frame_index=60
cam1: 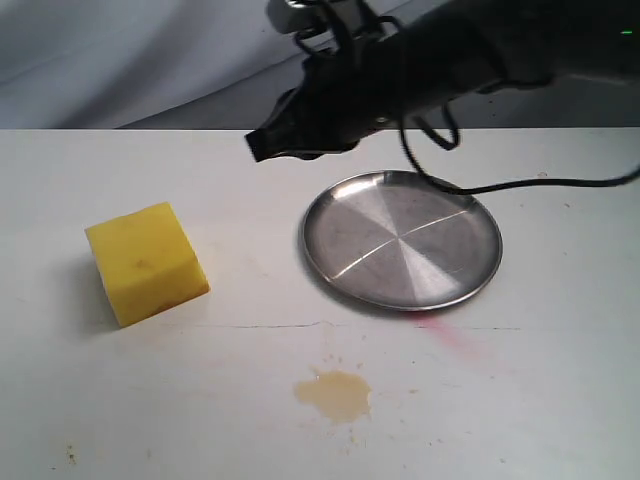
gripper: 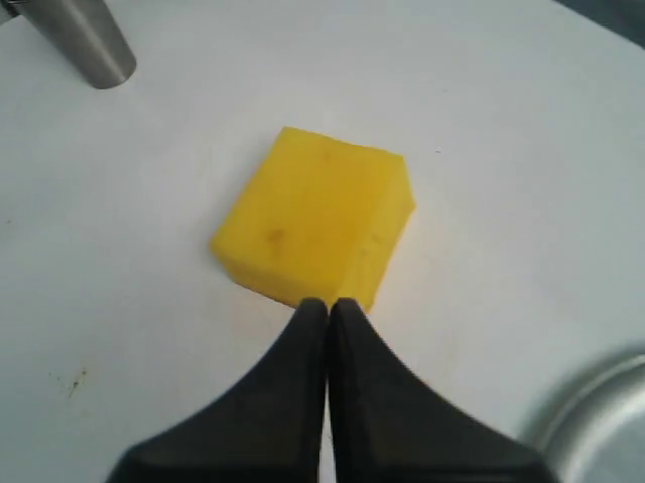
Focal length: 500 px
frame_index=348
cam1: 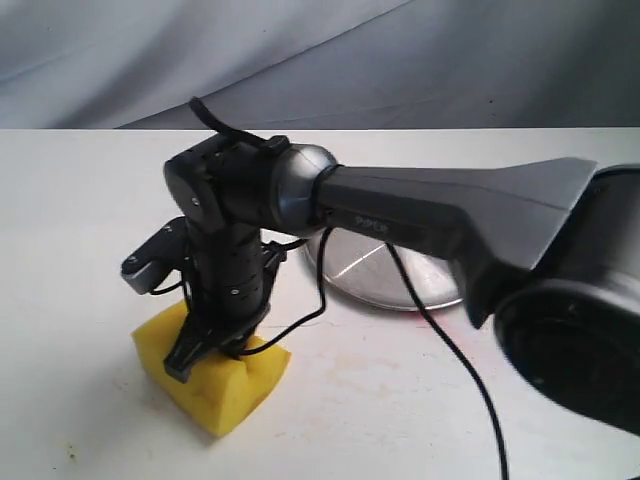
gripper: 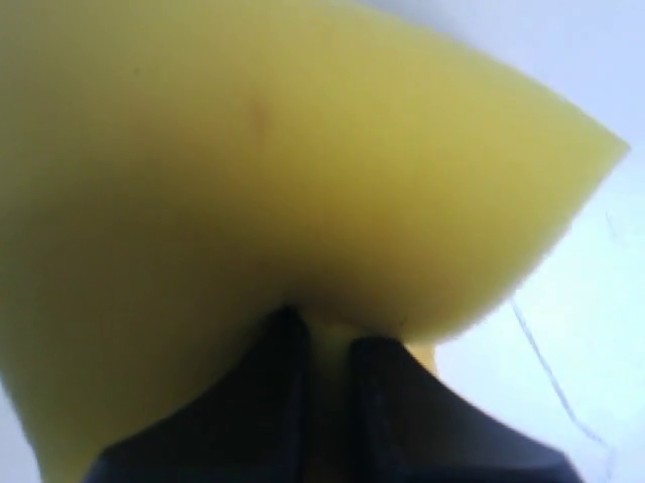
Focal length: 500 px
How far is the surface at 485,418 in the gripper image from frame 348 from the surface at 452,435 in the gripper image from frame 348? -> about 0.009m
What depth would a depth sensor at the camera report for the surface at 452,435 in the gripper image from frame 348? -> about 0.062m
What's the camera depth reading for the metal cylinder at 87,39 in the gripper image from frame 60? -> about 0.499m
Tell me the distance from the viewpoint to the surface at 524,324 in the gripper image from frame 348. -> about 0.139m
